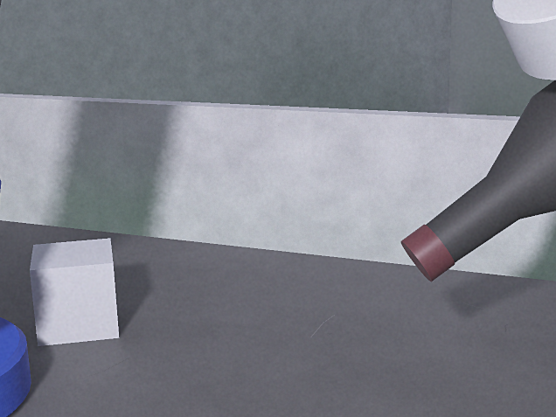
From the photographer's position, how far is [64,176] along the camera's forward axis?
1.021 m

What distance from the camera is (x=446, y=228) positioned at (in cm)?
53.7

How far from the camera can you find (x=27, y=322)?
2.260ft

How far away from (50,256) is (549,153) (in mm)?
351

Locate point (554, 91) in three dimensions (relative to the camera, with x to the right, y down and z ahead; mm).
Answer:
(160, -68, 535)

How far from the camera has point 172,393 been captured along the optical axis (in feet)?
1.887

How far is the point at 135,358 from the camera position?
62.4 cm

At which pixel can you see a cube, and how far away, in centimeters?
(73, 292), 64.2 centimeters

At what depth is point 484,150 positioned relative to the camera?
33.00 inches

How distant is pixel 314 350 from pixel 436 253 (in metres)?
0.139

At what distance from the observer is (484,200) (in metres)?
0.536

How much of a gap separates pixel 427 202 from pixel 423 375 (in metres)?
0.305

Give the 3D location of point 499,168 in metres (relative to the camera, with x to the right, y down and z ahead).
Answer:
(0.130, -0.023, 0.541)

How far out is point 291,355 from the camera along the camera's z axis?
2.050ft
